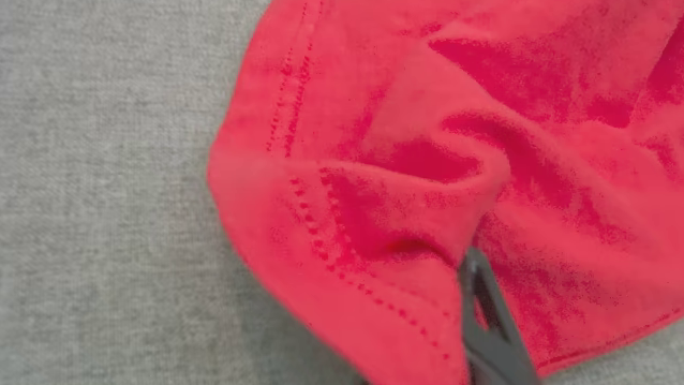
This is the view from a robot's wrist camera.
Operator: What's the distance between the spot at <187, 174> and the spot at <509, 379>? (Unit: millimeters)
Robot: 95 millimetres
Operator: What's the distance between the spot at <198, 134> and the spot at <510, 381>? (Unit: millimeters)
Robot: 104 millimetres
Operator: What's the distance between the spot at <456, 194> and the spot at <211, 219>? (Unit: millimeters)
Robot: 58 millimetres
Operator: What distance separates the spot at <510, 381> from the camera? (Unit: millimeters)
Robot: 68 millimetres
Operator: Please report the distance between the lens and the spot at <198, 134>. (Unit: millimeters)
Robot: 144 millimetres
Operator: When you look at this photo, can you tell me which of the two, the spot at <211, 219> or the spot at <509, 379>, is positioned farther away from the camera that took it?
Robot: the spot at <211, 219>
